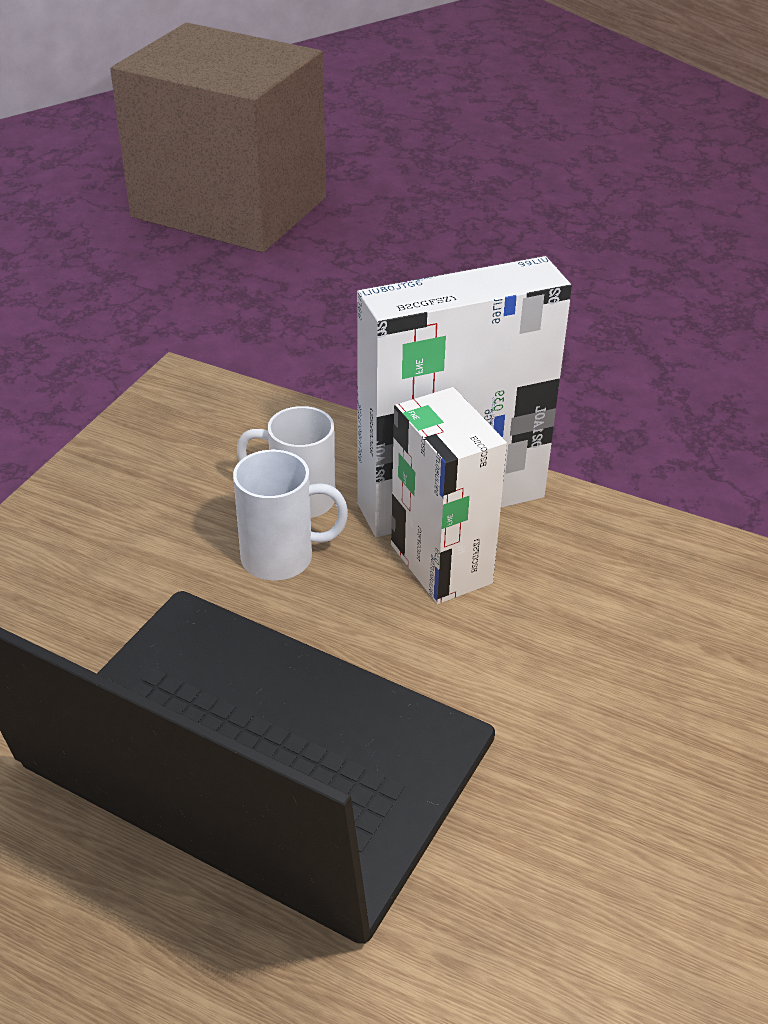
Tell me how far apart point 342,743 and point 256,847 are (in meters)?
0.18

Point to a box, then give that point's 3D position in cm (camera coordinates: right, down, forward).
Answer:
(468, 352), at (8.0, -15.0, 117.2)

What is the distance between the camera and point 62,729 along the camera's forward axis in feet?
3.11

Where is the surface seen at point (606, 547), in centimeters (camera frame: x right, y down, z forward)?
(22.9, 3.7, 128.1)

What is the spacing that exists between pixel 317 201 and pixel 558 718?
2797 mm

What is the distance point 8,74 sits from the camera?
13.192ft

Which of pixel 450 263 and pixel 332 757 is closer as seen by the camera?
pixel 332 757

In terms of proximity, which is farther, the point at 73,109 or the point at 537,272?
the point at 73,109

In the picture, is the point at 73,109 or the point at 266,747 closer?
the point at 266,747

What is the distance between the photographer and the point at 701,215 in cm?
365.4

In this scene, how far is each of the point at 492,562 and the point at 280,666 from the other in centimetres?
23.5

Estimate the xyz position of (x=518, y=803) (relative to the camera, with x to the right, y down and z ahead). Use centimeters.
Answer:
(11.3, 24.5, 104.5)

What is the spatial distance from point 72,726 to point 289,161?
2.74m

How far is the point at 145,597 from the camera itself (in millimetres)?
1219

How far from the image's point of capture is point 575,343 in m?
3.15

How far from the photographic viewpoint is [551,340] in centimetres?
119.8

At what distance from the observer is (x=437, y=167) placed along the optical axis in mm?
3864

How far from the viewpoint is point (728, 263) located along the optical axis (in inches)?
135.83
